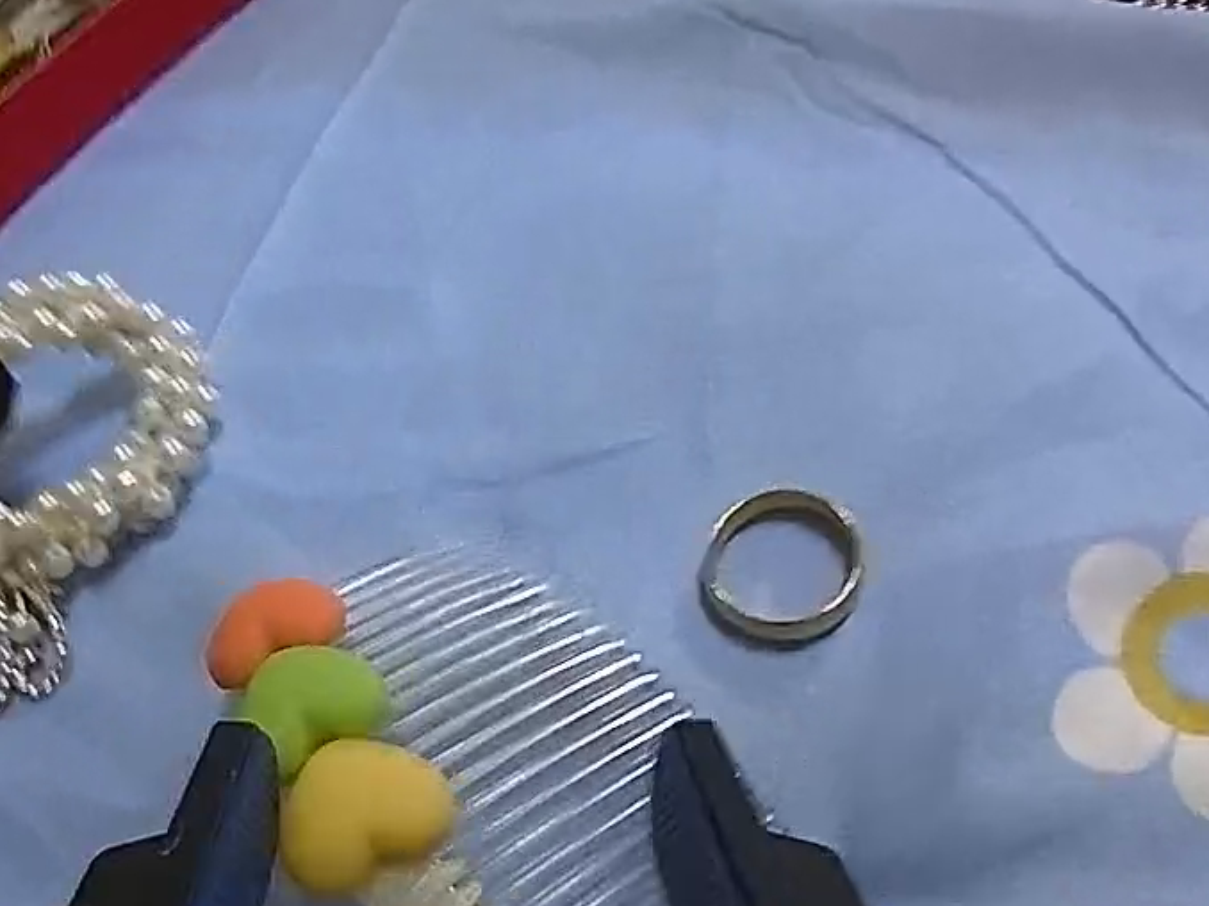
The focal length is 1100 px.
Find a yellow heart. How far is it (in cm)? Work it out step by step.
Position in the image: (370, 808)
Edges: (326, 743), (386, 865)
Size in the image = sqrt((386 - 326)**2 + (865 - 743)**2) = 136 px
Physical size ~ 1.7 cm
Distance from the camera = focal length * physical size / size in the image = 1100 * 1.7 / 136 = 13.8 cm
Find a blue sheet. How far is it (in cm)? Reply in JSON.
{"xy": [687, 141], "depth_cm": 20.9}
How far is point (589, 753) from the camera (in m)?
0.139
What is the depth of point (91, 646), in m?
0.172
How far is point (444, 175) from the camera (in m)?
0.221
